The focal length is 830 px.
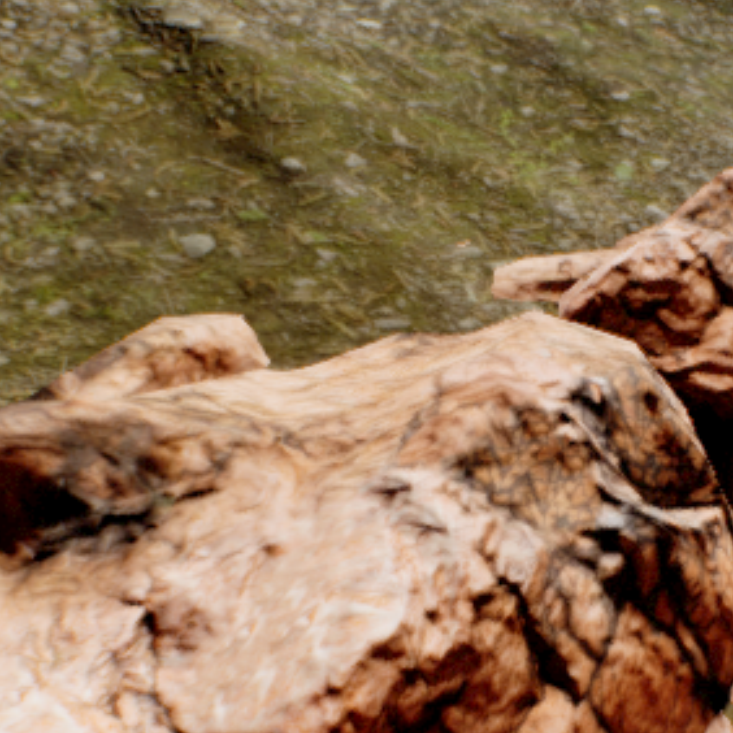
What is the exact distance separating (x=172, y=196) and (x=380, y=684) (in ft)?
82.8

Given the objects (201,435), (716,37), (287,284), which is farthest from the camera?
(716,37)

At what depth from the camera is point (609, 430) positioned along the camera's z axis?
2025 centimetres

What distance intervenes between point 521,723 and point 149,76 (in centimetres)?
3441

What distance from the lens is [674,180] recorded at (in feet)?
133

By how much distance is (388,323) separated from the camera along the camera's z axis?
30904 mm

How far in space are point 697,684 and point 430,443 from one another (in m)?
8.90

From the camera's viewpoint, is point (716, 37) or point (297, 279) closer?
point (297, 279)

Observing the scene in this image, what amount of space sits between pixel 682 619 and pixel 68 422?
16105 millimetres

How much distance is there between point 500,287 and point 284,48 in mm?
19204

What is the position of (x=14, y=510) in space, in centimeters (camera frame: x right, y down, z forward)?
(-813, 359, 2196)

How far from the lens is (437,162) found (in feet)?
130

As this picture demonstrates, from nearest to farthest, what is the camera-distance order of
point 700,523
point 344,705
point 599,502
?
point 344,705
point 599,502
point 700,523

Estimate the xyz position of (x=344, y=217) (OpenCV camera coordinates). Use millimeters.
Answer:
(-555, -5935, 35449)

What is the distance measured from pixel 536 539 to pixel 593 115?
33.9 meters

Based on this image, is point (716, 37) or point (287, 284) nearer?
point (287, 284)

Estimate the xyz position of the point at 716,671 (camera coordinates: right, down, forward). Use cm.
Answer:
(884, 778, 1925)

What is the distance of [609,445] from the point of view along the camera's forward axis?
20.1m

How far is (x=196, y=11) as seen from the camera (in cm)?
4499

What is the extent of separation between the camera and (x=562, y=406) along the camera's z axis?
19.6 metres

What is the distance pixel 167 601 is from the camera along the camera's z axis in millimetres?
18997

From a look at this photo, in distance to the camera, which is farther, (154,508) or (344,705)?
(154,508)

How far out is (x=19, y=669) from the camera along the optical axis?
18.1 m
